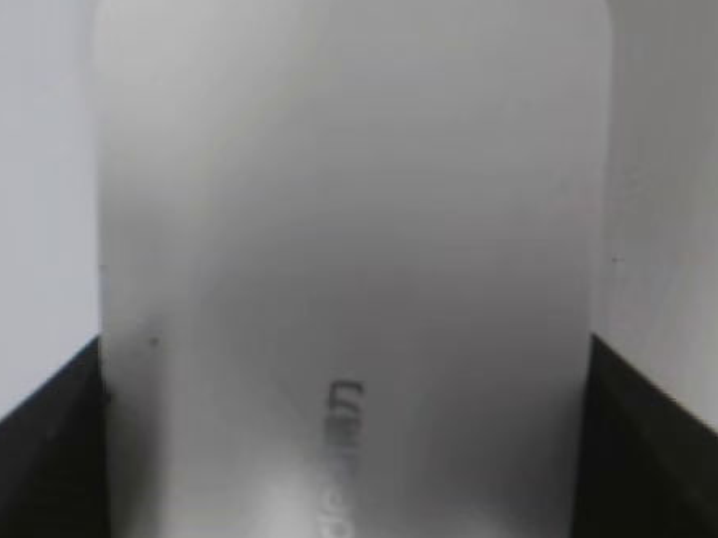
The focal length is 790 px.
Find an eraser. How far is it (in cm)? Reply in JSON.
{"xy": [342, 206], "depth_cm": 9.5}
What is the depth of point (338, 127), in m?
0.094
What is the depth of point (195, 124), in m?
0.094
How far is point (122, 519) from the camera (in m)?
0.103
